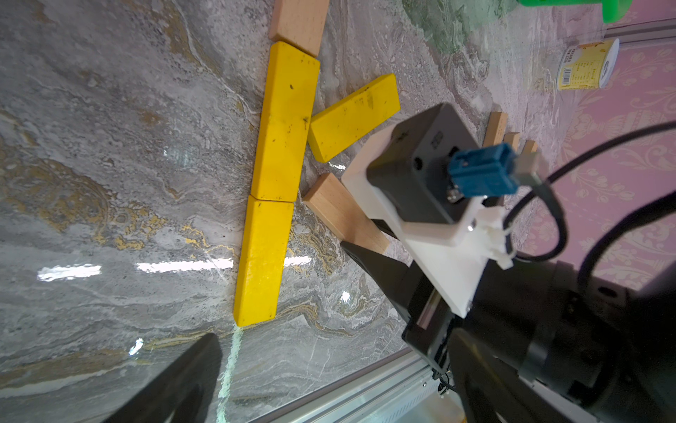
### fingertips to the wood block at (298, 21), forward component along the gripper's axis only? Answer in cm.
Approximately 11.1 cm.

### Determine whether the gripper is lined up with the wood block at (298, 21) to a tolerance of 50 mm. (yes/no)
No

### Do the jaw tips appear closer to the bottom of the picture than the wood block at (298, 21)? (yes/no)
Yes.

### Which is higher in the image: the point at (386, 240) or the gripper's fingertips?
The point at (386, 240).

